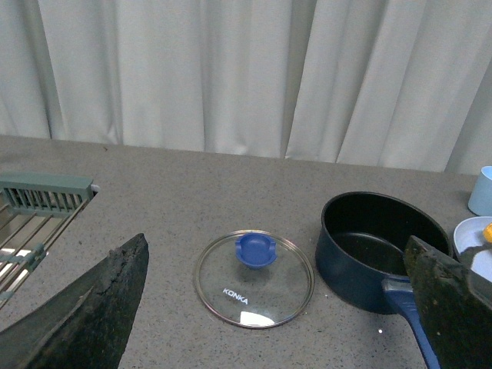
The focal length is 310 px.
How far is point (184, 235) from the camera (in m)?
0.505
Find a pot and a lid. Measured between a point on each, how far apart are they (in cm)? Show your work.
Pot: at (384, 246), depth ≈ 50.2 cm
Lid: at (254, 279), depth ≈ 43.5 cm
Difference across the image ≈ 21.9 cm
Depth difference = 50.2 - 43.5 = 6.7 cm
Straight-line distance = √(difference across the image² + depth difference²) = √(21.9² + 6.7²) = 22.9 cm
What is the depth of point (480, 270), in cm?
47.5
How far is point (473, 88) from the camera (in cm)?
62.7
